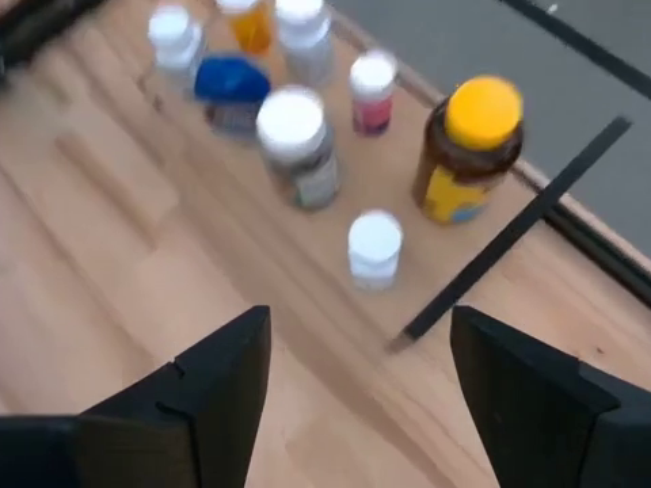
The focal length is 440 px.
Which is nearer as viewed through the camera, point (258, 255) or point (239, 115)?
point (239, 115)

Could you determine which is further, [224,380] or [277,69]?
[277,69]

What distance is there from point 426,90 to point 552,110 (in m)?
1.132

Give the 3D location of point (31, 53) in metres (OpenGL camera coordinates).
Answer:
(-0.389, 0.253, -0.580)

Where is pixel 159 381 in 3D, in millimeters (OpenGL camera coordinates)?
(-25, -21, -67)

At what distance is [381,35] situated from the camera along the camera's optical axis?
1.556m

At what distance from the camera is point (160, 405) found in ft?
0.196

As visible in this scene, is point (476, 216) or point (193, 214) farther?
point (193, 214)

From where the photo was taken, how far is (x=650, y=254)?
1.236 m

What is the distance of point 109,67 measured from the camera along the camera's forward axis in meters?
0.566

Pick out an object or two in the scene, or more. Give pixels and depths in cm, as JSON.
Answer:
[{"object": "amber bottle", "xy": [469, 153], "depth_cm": 31.1}, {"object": "small white bottle", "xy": [376, 250], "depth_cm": 32.5}]

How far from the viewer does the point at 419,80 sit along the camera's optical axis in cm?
49.5

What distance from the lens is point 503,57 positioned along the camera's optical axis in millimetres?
1481

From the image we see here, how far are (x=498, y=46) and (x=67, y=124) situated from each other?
4.642 feet

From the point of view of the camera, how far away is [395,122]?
17.89 inches

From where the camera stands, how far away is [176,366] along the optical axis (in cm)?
7.3

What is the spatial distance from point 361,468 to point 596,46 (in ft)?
5.309

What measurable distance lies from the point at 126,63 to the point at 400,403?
0.525 m
